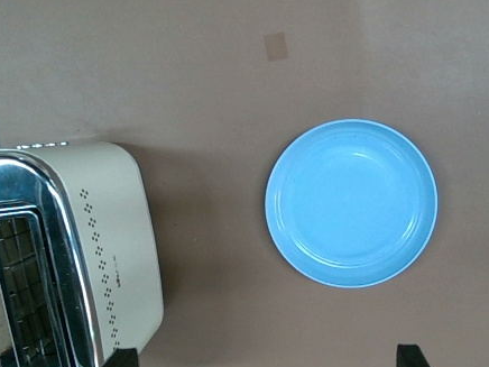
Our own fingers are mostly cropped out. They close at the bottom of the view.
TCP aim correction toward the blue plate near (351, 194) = right 2.8 in, then up 1.1 in
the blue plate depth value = 20.3 in
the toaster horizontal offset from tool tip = left 7.3 in
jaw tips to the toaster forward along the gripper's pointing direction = 7.3 in
